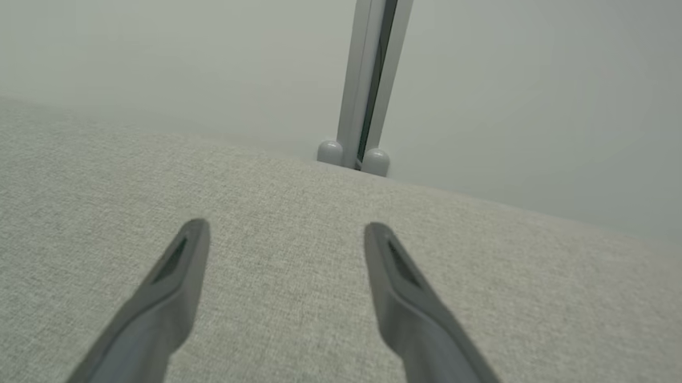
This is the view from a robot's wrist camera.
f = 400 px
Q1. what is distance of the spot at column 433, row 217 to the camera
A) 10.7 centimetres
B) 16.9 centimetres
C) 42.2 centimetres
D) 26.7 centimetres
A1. D) 26.7 centimetres

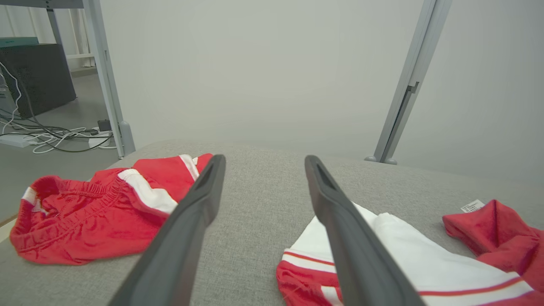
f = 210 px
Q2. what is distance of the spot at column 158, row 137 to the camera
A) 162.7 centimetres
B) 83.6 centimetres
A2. B) 83.6 centimetres

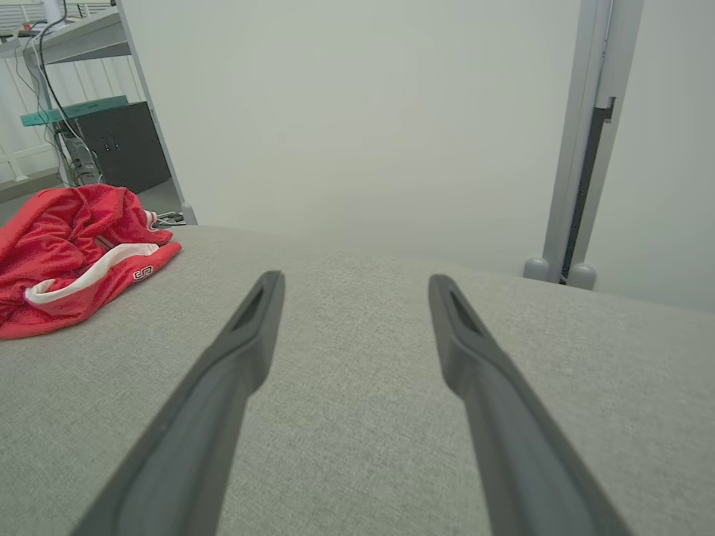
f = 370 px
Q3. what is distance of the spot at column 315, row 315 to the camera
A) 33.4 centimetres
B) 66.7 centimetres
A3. A) 33.4 centimetres

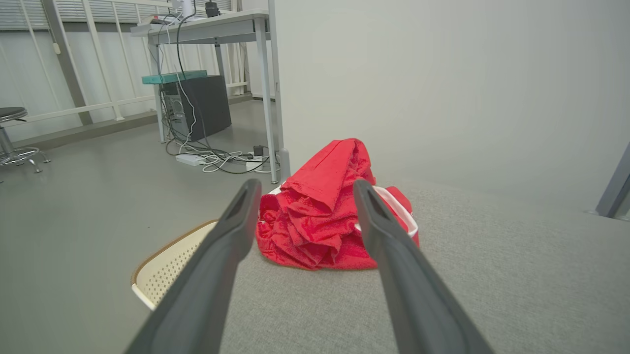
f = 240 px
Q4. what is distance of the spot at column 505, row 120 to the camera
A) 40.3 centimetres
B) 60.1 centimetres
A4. B) 60.1 centimetres

